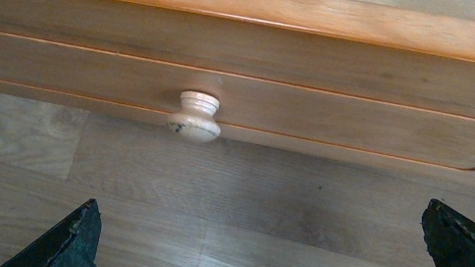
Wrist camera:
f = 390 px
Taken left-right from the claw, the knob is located 2.1cm left.
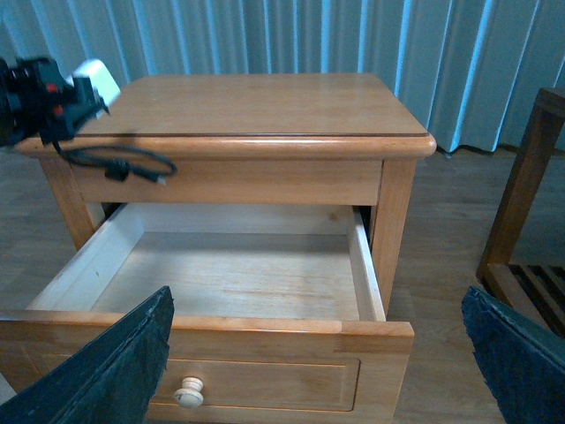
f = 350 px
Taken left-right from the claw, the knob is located 8.7cm left.
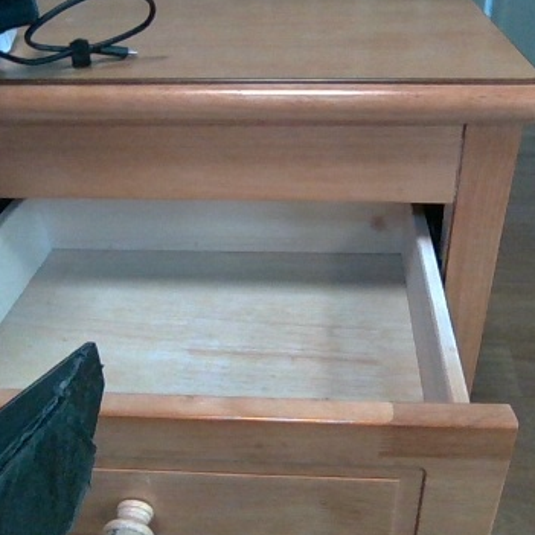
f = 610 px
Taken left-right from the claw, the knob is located 8.7cm left.
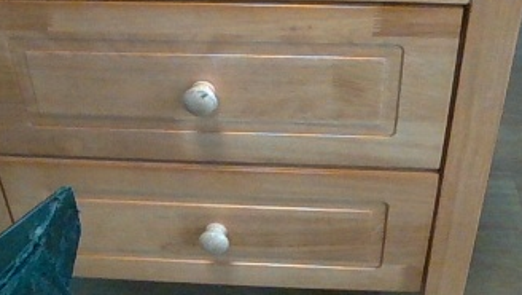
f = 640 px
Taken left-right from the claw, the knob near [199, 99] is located 6.5cm left.
